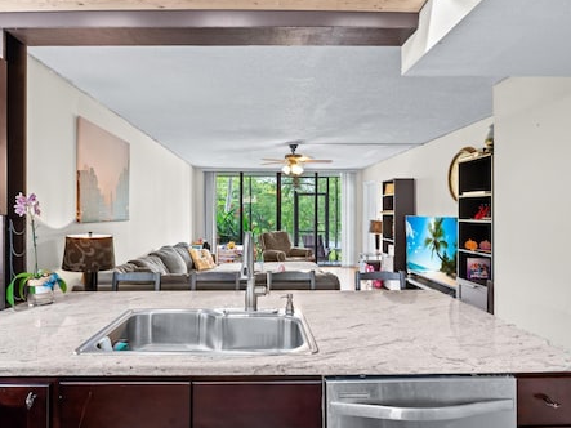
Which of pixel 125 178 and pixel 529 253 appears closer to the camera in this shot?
pixel 529 253

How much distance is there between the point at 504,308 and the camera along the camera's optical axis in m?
3.71

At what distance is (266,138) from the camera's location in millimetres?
6129

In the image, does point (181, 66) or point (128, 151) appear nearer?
point (181, 66)

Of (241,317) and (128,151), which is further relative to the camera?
(128,151)

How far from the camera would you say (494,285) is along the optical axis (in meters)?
3.89

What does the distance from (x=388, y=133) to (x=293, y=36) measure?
12.5 feet

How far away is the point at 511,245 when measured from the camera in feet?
11.8

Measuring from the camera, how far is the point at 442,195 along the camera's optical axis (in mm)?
6246

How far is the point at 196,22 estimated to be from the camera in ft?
7.05

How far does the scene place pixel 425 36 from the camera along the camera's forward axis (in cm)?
205

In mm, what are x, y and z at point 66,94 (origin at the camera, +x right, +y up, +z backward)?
(-1698, 924, -3371)

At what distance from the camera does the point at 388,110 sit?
4514 millimetres

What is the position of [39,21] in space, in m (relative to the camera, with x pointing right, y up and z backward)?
(-1.21, 0.95, -2.13)

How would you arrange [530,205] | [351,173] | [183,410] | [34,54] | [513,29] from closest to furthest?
[183,410]
[513,29]
[34,54]
[530,205]
[351,173]

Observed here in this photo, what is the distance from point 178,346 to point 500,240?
284 centimetres

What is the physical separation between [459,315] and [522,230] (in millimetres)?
1681

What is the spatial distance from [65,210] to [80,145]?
0.60 m

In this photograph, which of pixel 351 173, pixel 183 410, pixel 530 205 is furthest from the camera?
pixel 351 173

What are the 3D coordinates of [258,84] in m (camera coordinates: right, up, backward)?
(-0.22, 1.04, -3.55)

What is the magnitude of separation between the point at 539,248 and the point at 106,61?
3267 mm

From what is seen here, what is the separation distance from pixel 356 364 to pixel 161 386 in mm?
620

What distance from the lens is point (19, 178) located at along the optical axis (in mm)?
2246
